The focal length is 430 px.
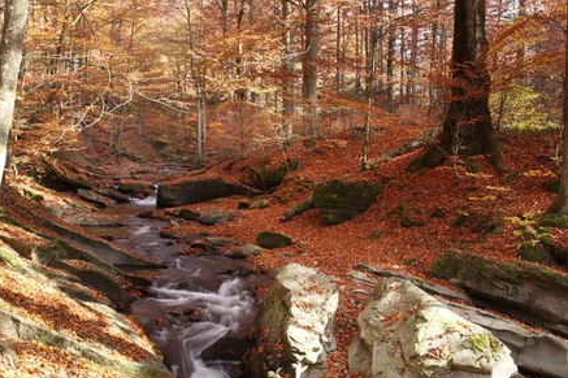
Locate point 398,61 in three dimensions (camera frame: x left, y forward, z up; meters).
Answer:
(-3.54, 14.11, 3.98)

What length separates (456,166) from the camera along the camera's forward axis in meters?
13.0

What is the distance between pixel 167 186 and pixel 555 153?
1577cm

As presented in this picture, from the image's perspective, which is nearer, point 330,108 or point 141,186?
point 330,108

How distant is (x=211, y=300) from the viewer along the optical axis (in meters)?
10.1

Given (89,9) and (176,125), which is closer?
(89,9)

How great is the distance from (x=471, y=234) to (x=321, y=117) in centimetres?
1475

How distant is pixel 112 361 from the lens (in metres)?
5.68

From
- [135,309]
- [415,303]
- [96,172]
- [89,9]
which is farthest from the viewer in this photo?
[96,172]

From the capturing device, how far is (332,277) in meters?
10.2

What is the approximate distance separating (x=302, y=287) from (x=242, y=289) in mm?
2965

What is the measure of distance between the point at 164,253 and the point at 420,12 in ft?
47.1

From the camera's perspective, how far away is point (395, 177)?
50.0 feet

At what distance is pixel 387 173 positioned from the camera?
15.6 m

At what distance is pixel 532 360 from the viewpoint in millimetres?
7655

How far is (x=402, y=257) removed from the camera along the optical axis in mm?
11252

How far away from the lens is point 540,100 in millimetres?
18264

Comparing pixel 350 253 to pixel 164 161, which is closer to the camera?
pixel 350 253

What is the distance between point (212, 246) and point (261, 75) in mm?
9270

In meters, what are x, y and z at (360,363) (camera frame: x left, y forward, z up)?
(-1.27, 7.28, -2.93)

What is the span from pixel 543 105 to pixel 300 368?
1582 cm

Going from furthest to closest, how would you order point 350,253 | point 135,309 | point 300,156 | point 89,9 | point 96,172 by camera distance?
point 96,172
point 300,156
point 89,9
point 350,253
point 135,309

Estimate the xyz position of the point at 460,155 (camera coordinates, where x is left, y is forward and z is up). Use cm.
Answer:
(-532, 1368, 100)
